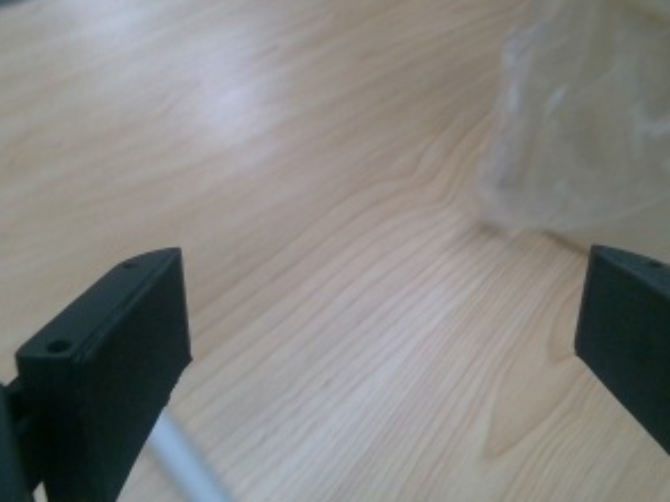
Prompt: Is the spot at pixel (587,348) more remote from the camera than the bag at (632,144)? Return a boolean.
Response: false

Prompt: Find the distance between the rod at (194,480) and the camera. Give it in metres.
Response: 0.185

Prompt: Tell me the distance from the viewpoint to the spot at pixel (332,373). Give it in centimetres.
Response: 21.4

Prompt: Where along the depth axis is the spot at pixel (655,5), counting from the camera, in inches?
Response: 6.7

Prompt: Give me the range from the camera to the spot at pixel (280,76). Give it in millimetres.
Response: 349

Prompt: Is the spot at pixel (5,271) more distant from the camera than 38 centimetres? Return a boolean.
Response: false

